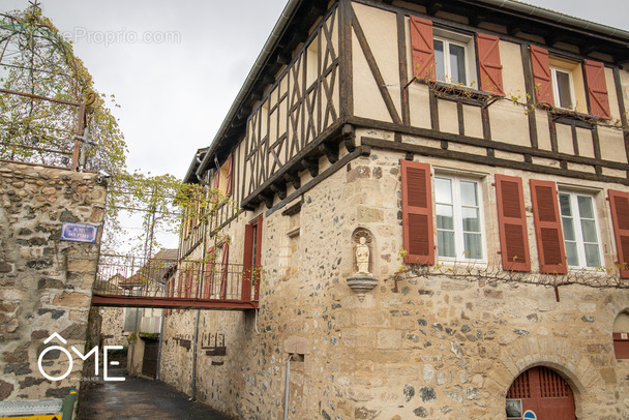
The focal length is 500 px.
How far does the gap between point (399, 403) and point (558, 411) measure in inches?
95.6

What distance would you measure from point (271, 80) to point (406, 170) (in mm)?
4404

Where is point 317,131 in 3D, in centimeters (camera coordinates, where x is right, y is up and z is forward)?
(4, 114, 728)

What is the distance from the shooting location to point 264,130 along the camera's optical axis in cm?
1010

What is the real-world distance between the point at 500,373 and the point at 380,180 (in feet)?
9.33

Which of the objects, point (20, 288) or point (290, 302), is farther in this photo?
point (290, 302)

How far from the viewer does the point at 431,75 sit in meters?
6.92

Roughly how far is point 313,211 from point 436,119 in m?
2.22

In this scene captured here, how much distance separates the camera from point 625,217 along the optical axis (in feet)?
24.9

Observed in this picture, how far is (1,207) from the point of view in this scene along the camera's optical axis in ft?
19.6

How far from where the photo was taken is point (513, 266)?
6602 mm

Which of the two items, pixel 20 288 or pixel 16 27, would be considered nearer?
pixel 20 288

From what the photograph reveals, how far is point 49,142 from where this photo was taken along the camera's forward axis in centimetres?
750

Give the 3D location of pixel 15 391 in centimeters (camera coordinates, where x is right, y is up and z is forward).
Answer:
(-331, -201, 551)

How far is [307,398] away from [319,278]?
165 centimetres

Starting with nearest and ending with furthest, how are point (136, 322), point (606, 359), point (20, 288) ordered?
point (20, 288) → point (606, 359) → point (136, 322)

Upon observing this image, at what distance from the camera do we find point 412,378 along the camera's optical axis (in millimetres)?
5836

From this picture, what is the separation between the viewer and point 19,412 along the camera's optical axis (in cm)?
417

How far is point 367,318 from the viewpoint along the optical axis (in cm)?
588

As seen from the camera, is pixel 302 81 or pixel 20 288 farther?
pixel 302 81

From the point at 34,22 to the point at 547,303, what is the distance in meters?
8.06

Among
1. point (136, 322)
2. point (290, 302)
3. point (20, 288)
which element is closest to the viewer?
point (20, 288)

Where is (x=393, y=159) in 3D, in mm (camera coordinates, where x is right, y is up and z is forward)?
(1029, 653, 6477)
